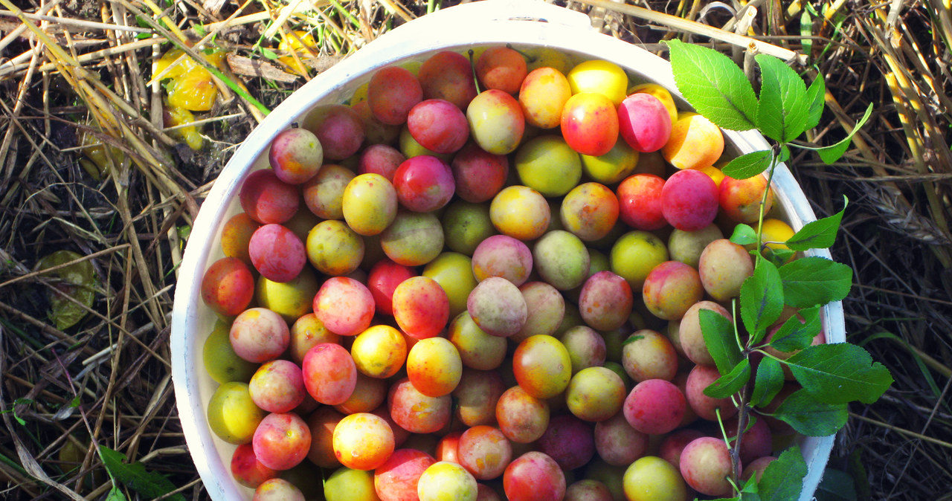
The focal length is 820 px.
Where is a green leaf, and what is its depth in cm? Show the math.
Location: (840, 374)
Opposite edges: (786, 362), (891, 383)
Size in the image = √((891 − 786)² + (383 − 362)²) = 107 px
Actual size ≈ 4.6 cm
Distance from the camera = focal length × actual size / size in the image = 820 × 4.6 / 107 = 35.3 cm
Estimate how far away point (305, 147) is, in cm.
43.2
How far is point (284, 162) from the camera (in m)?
0.43
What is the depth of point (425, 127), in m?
0.44
